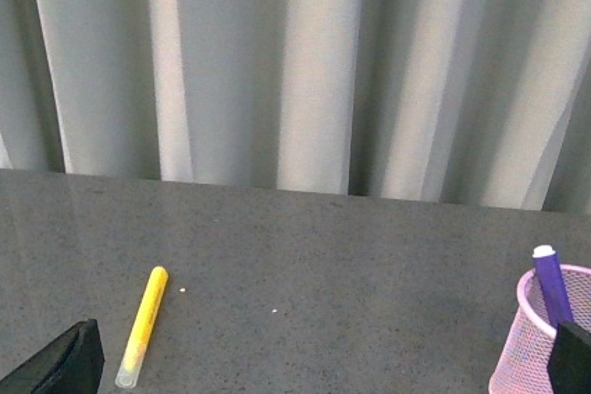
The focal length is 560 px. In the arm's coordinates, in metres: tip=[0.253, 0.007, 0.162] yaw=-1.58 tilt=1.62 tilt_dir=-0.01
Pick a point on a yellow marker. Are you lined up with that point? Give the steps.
Yellow marker: pixel (141, 330)
Where the gripper would land if lowered straight down: below the image
Gap right in the image ~ -0.106 m
Gap up in the image ~ 0.275 m
Image right, in the arm's axes = (cos(yaw), sin(yaw)) = (cos(-1.58), sin(-1.58)) = (-0.009, -1.000)
Image up, in the arm's axes = (-sin(yaw), cos(yaw)) = (1.000, -0.009)
Move = gap right * image right + gap up * image up = -0.106 * (-0.009, -1.000) + 0.275 * (1.000, -0.009) = (0.276, 0.104) m
New position = tip + move = (0.253, 0.007) + (0.276, 0.104) = (0.529, 0.111) m
Distance to move = sqrt(0.276**2 + 0.104**2) = 0.295 m
Lined up (within 0.02 m)? 0.295 >= 0.02, so no
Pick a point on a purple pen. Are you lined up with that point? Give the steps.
Purple pen: pixel (549, 274)
Where the gripper would land if lowered straight down: below the image
Gap right in the image ~ 0.184 m
Gap up in the image ~ 0.235 m
Image right, in the arm's axes = (cos(yaw), sin(yaw)) = (cos(-1.58), sin(-1.58)) = (-0.009, -1.000)
Image up, in the arm's axes = (-sin(yaw), cos(yaw)) = (1.000, -0.009)
Move = gap right * image right + gap up * image up = 0.184 * (-0.009, -1.000) + 0.235 * (1.000, -0.009) = (0.233, -0.186) m
New position = tip + move = (0.253, 0.007) + (0.233, -0.186) = (0.486, -0.179) m
Distance to move = sqrt(0.233**2 + (-0.186)**2) = 0.298 m
Lined up (within 0.02 m)? 0.298 >= 0.02, so no
